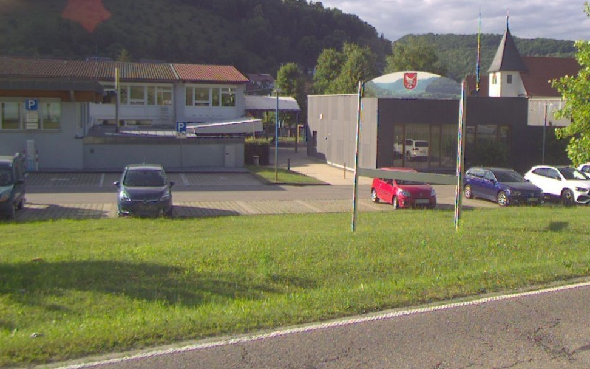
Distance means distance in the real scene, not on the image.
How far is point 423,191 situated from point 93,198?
41.5 feet

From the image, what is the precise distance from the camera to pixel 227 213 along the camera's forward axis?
1979 centimetres

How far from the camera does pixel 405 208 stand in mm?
21006

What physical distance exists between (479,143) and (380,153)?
20.6 ft

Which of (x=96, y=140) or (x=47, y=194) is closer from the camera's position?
(x=47, y=194)

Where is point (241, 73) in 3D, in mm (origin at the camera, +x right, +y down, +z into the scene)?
(-4877, -9817, 54790)

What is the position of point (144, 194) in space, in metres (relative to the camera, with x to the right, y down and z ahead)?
(-4.78, 0.28, 19.62)

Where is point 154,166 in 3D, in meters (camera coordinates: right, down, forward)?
(-7.92, -1.04, 34.72)

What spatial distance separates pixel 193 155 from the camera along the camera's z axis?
36815 millimetres

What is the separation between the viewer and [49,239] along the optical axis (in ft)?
47.9

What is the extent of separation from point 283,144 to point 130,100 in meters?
17.0

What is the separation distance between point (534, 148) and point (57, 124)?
29.8m

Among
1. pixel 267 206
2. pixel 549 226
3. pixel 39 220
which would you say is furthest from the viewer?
pixel 267 206

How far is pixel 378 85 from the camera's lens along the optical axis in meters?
13.7

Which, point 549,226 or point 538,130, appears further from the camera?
point 538,130

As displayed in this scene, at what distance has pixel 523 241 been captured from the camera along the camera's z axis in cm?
1035

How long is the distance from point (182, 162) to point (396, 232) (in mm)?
25742

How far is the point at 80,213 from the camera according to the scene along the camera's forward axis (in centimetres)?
1925

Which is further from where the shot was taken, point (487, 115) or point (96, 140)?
point (487, 115)

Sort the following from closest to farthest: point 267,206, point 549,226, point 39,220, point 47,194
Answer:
1. point 549,226
2. point 39,220
3. point 267,206
4. point 47,194

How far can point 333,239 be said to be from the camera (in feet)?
35.6

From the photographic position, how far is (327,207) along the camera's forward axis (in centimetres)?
2156

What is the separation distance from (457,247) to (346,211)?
32.2 ft
